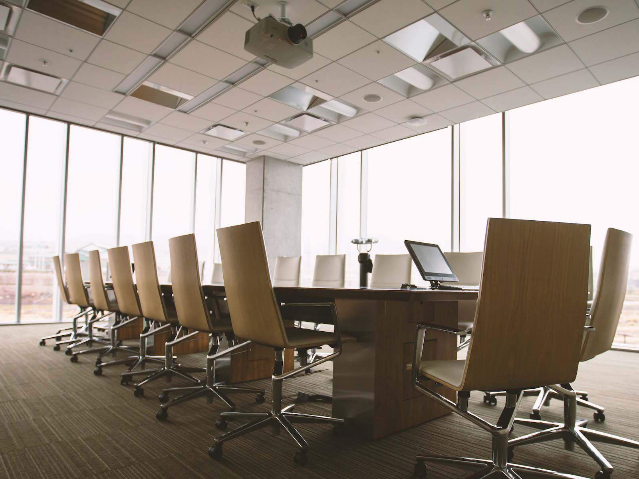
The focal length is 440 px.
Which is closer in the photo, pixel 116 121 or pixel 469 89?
pixel 469 89

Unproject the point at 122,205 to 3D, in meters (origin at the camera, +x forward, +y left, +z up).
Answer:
(8.36, 3.58, 0.62)

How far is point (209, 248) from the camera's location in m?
9.42

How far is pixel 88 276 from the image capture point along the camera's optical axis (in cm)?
564

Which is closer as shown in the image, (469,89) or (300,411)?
(300,411)

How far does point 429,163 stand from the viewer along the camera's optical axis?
25.1 feet

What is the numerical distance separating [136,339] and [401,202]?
4.90 metres

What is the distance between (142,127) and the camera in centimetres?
781

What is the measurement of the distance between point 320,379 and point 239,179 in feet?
22.3

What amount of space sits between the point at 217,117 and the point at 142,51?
6.53 ft

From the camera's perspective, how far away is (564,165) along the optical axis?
618cm

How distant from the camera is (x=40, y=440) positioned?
2430 mm

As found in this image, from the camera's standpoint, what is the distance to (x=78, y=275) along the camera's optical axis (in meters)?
5.01

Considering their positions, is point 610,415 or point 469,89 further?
point 469,89

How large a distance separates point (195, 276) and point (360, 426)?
4.42 feet

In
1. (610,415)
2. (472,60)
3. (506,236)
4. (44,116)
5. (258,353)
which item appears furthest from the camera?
(44,116)

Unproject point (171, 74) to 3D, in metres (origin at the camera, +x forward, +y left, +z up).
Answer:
(5.70, 1.84, 2.06)

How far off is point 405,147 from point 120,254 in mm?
5670

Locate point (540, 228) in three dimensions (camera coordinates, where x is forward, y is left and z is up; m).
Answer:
(1.52, -0.78, 0.04)

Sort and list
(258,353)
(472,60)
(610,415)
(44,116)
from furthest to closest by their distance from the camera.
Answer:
(44,116) → (472,60) → (258,353) → (610,415)

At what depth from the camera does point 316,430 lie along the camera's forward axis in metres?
2.57

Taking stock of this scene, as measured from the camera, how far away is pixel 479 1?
392cm

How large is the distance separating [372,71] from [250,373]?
12.2 ft
